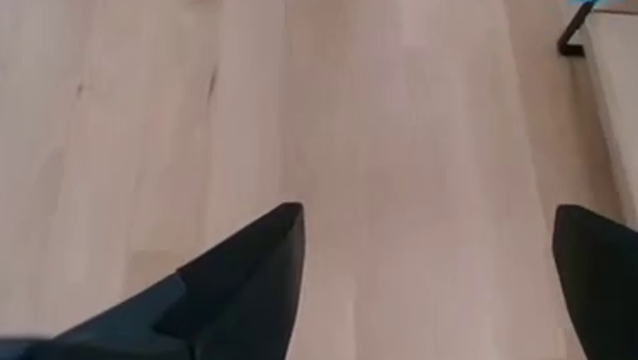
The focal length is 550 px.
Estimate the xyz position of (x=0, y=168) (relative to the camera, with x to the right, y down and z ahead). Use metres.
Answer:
(-0.204, -0.008, 0.376)

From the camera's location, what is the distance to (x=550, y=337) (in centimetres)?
35.8

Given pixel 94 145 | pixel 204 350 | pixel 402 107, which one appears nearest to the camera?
pixel 204 350

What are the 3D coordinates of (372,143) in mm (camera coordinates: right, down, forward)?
(40, -27, 400)

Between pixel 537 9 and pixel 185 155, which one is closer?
pixel 185 155

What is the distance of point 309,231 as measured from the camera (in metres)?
0.374

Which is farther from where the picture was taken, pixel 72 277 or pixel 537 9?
pixel 537 9

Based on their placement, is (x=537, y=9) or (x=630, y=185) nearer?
(x=630, y=185)

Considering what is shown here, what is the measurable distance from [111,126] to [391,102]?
0.198 m

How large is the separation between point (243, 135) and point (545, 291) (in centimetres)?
23.6

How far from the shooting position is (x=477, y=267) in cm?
37.2

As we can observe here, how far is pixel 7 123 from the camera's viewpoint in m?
0.387

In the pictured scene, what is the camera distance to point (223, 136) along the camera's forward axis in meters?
0.394

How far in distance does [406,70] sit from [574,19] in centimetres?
14.0

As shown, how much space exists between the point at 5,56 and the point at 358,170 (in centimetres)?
26.1

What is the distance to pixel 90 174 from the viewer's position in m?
0.378

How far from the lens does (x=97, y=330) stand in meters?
0.065

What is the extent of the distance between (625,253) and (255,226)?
6.0cm

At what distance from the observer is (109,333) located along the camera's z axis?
0.210ft

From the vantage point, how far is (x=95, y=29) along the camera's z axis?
1.367 feet

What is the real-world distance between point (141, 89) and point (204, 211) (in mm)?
103

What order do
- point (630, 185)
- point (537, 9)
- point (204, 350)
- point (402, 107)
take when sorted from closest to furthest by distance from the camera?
point (204, 350)
point (630, 185)
point (402, 107)
point (537, 9)

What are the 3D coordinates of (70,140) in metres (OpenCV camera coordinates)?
(-0.165, -0.028, 0.385)
